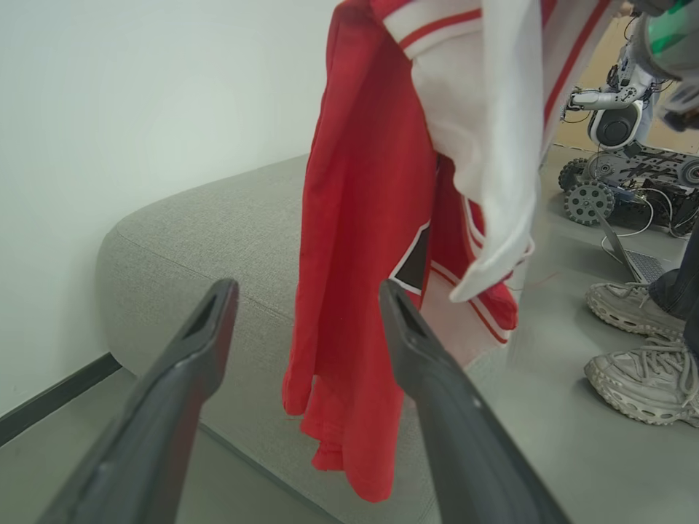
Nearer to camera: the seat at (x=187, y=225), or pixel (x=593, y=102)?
the seat at (x=187, y=225)

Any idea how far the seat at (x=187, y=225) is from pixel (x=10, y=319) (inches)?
about 11.6 inches

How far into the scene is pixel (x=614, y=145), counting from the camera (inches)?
about 56.0 inches

